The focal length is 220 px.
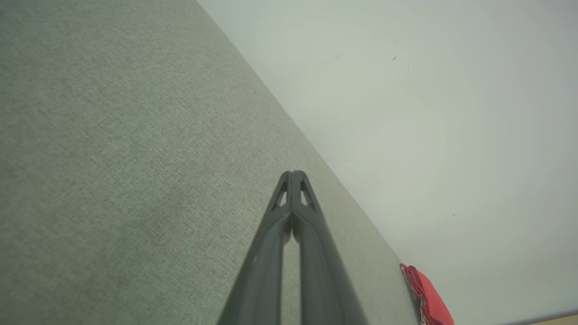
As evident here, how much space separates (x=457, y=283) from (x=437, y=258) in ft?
0.675

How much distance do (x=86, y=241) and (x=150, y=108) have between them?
12.2cm

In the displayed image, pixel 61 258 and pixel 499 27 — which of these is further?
pixel 499 27

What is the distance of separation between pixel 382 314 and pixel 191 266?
13.33 inches

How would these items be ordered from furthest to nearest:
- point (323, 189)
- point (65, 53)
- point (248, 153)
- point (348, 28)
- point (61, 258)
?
point (348, 28) → point (323, 189) → point (248, 153) → point (65, 53) → point (61, 258)

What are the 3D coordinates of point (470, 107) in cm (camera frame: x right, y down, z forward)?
(48.3, -17.4, 56.8)

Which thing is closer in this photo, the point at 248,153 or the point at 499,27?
the point at 248,153

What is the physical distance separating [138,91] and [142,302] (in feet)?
0.565

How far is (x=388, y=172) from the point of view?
2.267ft

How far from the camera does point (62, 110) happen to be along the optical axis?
0.460 ft

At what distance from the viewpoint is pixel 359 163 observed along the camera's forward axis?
685 millimetres

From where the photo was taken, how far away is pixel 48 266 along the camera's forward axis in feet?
0.352

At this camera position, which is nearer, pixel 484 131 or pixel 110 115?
pixel 110 115

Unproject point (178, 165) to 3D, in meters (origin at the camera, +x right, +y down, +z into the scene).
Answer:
(-0.097, -0.006, 0.189)

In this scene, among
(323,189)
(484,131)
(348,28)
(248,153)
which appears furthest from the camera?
(484,131)

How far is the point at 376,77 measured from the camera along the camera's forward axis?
0.557 m

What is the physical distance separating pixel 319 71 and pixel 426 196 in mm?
533

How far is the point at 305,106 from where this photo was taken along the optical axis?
0.614 m

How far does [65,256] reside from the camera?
0.114 meters

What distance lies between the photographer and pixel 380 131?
0.628 metres

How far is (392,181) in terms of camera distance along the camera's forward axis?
70.6cm

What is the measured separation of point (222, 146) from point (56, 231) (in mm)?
154

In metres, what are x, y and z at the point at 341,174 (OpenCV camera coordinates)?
(0.168, 0.009, 0.709)
